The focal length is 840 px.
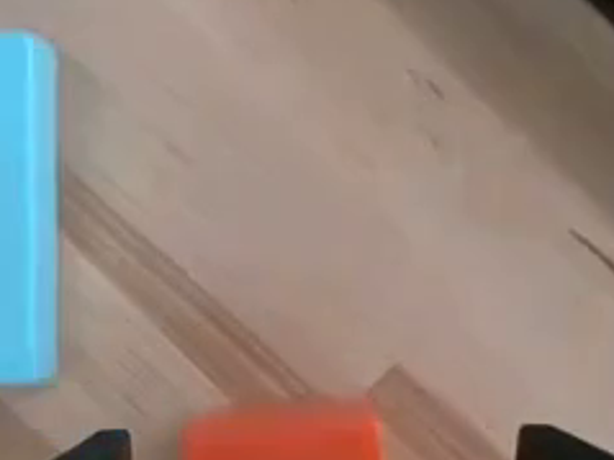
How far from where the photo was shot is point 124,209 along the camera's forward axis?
0.155 m

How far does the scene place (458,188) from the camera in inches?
6.10

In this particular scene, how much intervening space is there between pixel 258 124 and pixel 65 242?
4.2 cm

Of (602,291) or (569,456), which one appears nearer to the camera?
(569,456)

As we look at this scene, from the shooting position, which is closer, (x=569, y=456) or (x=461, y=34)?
(x=569, y=456)

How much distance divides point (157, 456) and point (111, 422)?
0.035ft

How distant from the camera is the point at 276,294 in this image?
0.154 meters

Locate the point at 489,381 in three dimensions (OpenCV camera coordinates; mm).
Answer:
(33, 28, 153)

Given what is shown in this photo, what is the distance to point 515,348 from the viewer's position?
0.502ft

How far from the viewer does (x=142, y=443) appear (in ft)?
0.499

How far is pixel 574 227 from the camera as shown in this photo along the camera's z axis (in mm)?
154

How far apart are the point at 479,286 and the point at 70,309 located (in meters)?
0.076

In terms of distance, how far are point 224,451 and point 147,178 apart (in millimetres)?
56

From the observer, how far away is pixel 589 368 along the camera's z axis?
0.501 ft

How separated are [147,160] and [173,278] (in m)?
0.022

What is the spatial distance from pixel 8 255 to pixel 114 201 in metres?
0.024

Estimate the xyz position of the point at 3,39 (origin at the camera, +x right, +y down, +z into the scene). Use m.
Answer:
(-0.052, -0.032, 0.142)

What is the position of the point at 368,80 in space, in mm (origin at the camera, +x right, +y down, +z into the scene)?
(11, -27, 156)

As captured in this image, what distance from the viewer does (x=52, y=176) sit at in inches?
5.95

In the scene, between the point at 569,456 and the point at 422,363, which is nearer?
the point at 569,456

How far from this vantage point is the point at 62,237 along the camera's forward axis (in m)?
0.155
